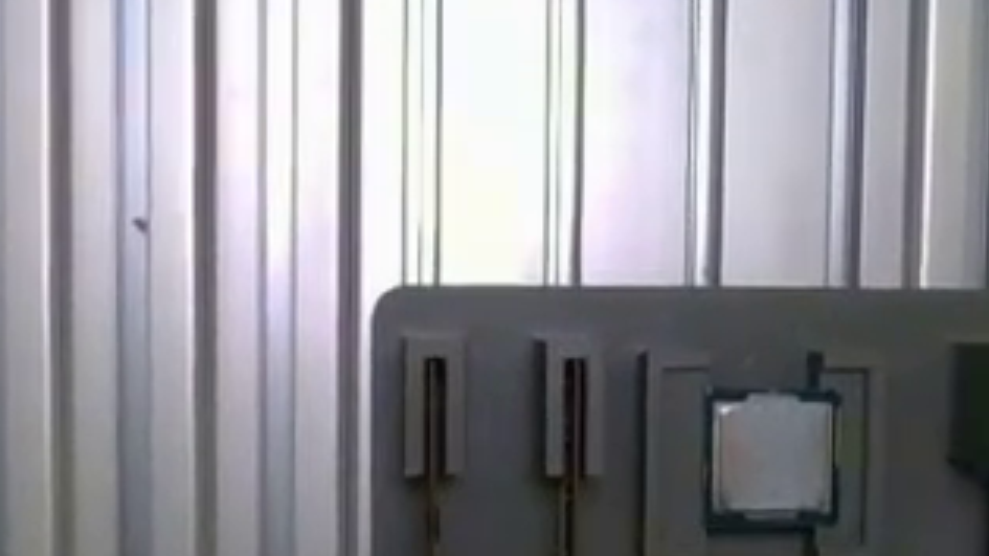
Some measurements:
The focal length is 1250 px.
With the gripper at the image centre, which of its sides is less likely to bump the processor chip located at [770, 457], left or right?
left
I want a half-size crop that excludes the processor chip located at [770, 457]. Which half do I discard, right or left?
right
